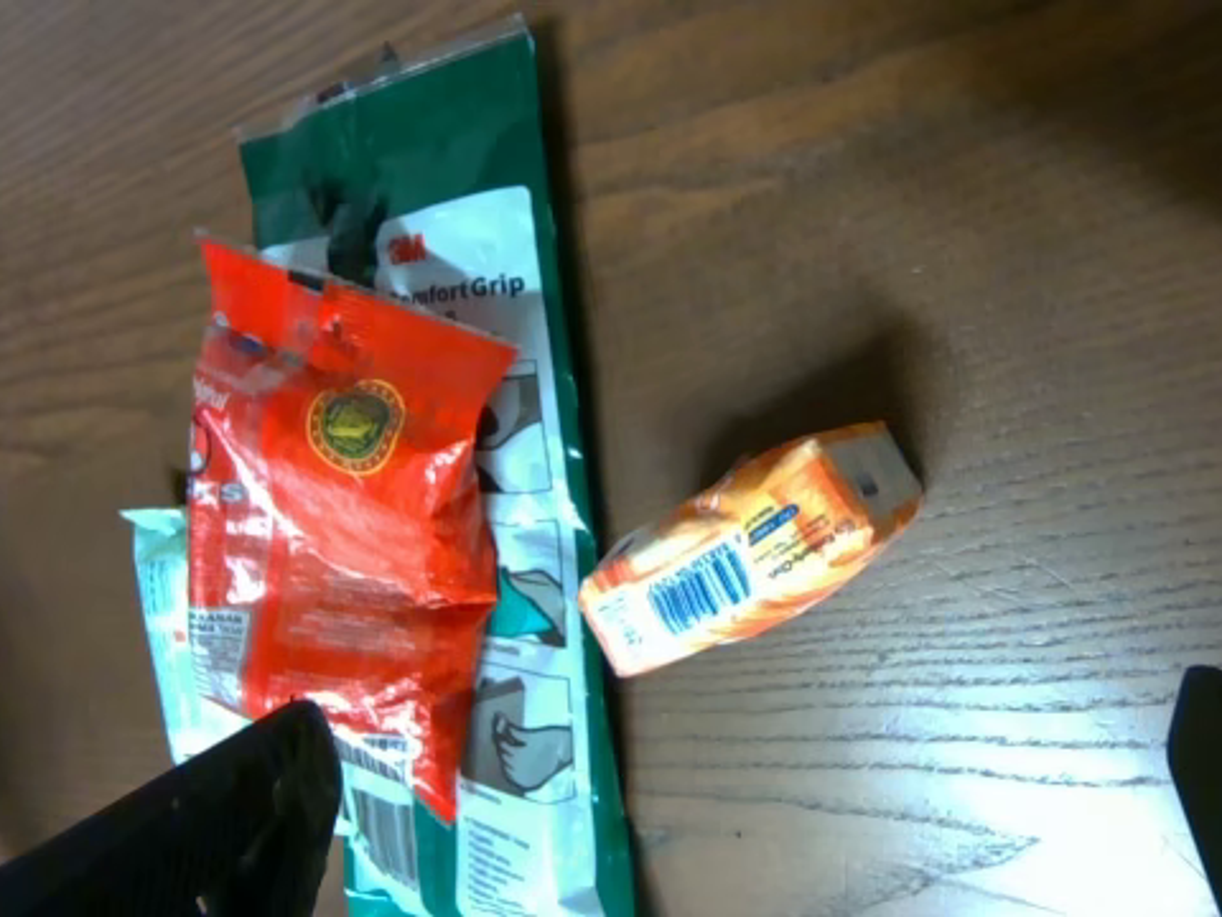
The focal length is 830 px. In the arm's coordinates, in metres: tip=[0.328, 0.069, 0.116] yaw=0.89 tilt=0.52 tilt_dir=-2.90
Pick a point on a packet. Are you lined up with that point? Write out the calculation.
Packet: pixel (716, 574)
Spot straight below the gripper: (942, 537)
Error right in the image ≈ -0.039 m
Error up in the image ≈ -0.002 m
Image right, in the arm's axes = (cos(yaw), sin(yaw)) = (cos(0.89), sin(0.89)) = (0.629, 0.777)
Image up, in the arm's axes = (-sin(yaw), cos(yaw)) = (-0.777, 0.629)
Move = error right * image right + error up * image up = -0.039 * (0.629, 0.777) + (-0.002) * (-0.777, 0.629) = (-0.023, -0.032) m
New position = tip + move = (0.328, 0.069) + (-0.023, -0.032) = (0.305, 0.037) m
Distance to move = sqrt((-0.023)^2 + (-0.032)^2) = 0.039 m
Lined up (within 0.02 m)? 0.039 >= 0.02, so no
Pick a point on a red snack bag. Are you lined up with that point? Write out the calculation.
Red snack bag: pixel (342, 538)
Spot straight below the gripper: (942, 537)
Error right in the image ≈ -0.155 m
Error up in the image ≈ -0.006 m
Image right, in the arm's axes = (cos(yaw), sin(yaw)) = (cos(0.89), sin(0.89)) = (0.629, 0.777)
Image up, in the arm's axes = (-sin(yaw), cos(yaw)) = (-0.777, 0.629)
Move = error right * image right + error up * image up = -0.155 * (0.629, 0.777) + (-0.006) * (-0.777, 0.629) = (-0.093, -0.124) m
New position = tip + move = (0.328, 0.069) + (-0.093, -0.124) = (0.235, -0.055) m
Distance to move = sqrt((-0.093)^2 + (-0.124)^2) = 0.155 m
Lined up (within 0.02 m)? 0.155 >= 0.02, so no
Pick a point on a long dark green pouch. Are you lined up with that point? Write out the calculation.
Long dark green pouch: pixel (398, 174)
Spot straight below the gripper: (942, 537)
Error right in the image ≈ -0.167 m
Error up in the image ≈ 0.100 m
Image right, in the arm's axes = (cos(yaw), sin(yaw)) = (cos(0.89), sin(0.89)) = (0.629, 0.777)
Image up, in the arm's axes = (-sin(yaw), cos(yaw)) = (-0.777, 0.629)
Move = error right * image right + error up * image up = -0.167 * (0.629, 0.777) + 0.100 * (-0.777, 0.629) = (-0.183, -0.067) m
New position = tip + move = (0.328, 0.069) + (-0.183, -0.067) = (0.145, 0.002) m
Distance to move = sqrt((-0.183)^2 + (-0.067)^2) = 0.195 m
Lined up (within 0.02 m)? 0.195 >= 0.02, so no
